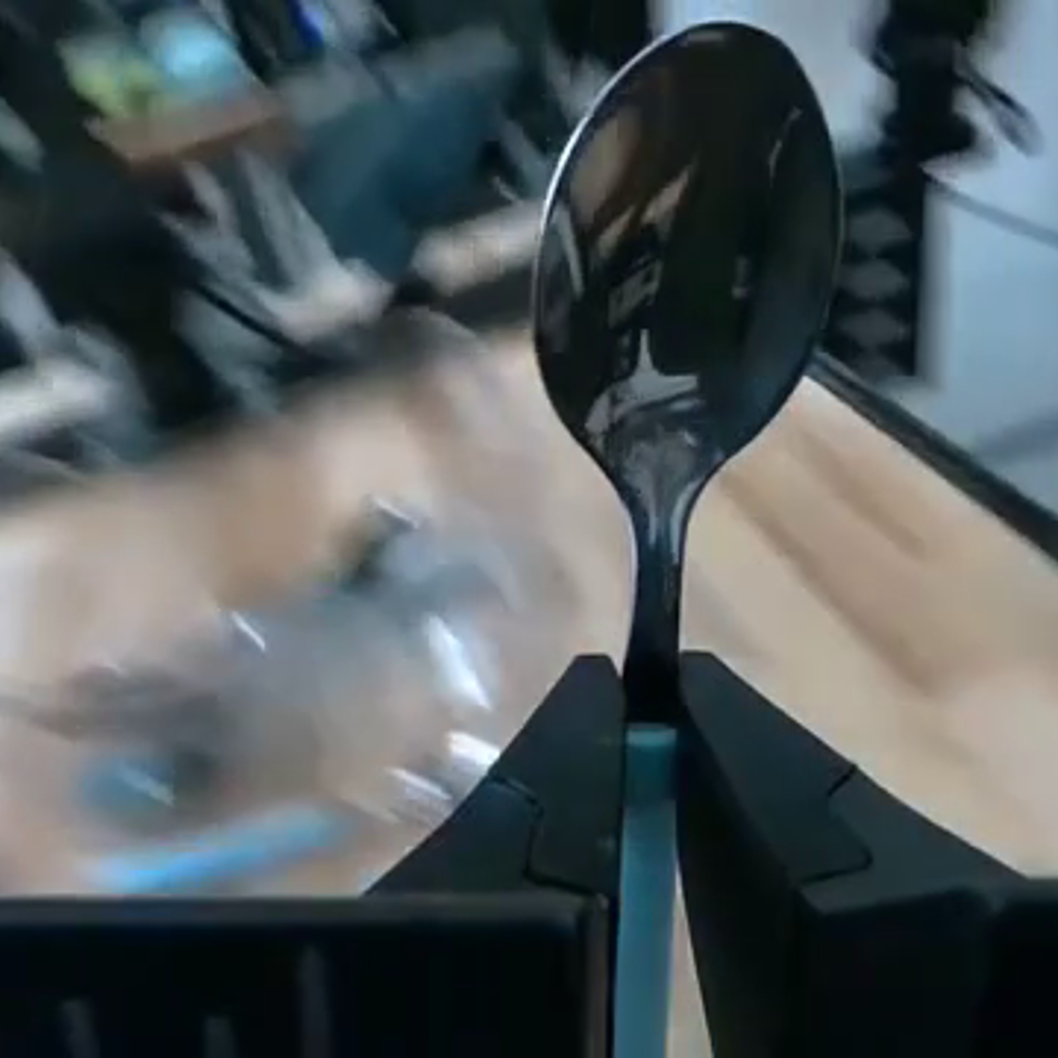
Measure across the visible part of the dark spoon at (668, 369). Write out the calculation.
Actual size ≈ 2.7 cm
Opposite edges: (537, 347), (792, 390)
Apparent size = √((792 − 537)² + (390 − 347)²) = 259 px
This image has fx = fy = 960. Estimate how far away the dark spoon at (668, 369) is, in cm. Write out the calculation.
Distance from the camera = focal length × actual size / apparent size = 960 × 2.7 / 259 = 10.0 cm
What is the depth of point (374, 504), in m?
0.554
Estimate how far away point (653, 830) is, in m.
0.094
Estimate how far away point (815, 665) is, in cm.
39.8
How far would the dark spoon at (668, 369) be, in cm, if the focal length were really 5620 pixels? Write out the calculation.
Distance from the camera = focal length × actual size / apparent size = 5620 × 2.7 / 259 = 58.6 cm
